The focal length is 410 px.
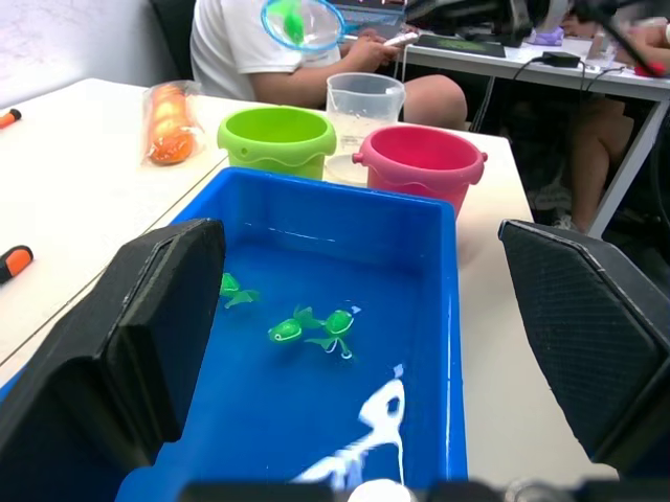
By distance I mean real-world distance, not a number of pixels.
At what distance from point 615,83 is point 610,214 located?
0.450 meters

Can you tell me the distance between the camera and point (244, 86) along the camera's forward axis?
0.932 meters

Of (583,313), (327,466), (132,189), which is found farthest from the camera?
(132,189)

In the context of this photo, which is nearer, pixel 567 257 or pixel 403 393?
pixel 567 257

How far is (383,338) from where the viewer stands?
277 millimetres

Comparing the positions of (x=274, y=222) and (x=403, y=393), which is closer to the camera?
(x=403, y=393)

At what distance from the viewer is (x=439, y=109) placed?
85.8 centimetres

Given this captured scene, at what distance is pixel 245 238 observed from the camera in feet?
1.173

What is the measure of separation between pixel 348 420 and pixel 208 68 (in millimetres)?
911

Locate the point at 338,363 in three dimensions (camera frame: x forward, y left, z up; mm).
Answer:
(258, -3, -72)

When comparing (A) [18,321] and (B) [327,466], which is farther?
(A) [18,321]

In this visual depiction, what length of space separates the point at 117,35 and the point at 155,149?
0.473 meters

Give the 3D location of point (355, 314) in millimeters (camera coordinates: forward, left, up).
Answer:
(293, -15, -47)

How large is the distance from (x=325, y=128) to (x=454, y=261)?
215 mm

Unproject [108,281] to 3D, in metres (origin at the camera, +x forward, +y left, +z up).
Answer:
(0.064, 0.035, -0.005)

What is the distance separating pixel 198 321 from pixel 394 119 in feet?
1.453

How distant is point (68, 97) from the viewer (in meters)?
0.681

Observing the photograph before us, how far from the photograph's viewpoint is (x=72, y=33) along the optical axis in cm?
71.4

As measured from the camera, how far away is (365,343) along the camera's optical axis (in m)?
0.272

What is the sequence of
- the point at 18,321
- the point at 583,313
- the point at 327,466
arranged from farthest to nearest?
the point at 18,321 → the point at 327,466 → the point at 583,313

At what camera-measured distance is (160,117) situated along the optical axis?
0.545 metres

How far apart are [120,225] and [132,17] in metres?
0.648

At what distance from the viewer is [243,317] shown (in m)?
0.286
